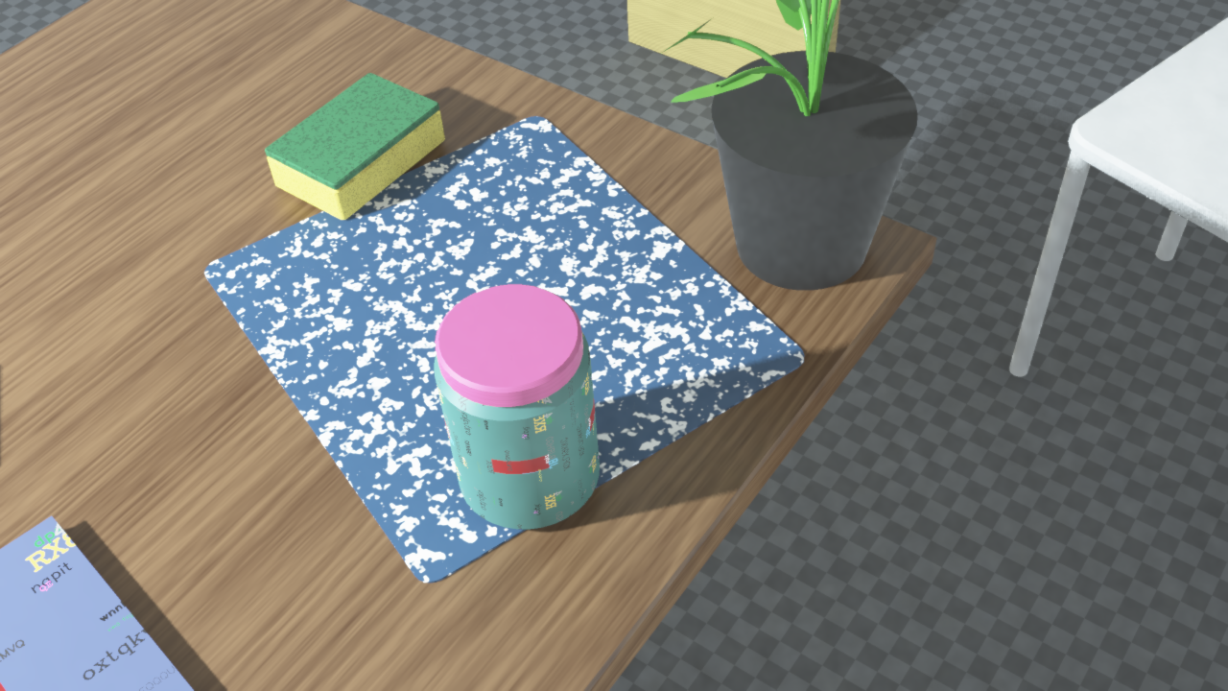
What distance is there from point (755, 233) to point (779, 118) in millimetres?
75

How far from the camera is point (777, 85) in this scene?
801 millimetres

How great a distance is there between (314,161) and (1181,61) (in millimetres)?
1304

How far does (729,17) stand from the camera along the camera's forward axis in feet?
7.840

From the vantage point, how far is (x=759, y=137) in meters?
0.768

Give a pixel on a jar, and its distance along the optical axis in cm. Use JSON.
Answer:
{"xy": [518, 405], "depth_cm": 63.7}

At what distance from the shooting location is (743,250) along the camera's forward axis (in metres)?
0.840

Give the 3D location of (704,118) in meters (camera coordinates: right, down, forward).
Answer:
(0.172, -0.431, 2.416)

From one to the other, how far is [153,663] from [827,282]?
1.526 ft

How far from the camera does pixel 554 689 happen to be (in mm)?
654

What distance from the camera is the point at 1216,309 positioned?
80.01 inches

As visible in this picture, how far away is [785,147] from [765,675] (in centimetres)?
103.7

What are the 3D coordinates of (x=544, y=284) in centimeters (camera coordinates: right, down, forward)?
(-4.6, -4.1, 84.9)

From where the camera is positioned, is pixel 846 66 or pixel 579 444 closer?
pixel 579 444

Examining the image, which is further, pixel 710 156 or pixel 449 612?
pixel 710 156

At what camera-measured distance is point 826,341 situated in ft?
2.647

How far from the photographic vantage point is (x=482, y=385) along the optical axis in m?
0.630
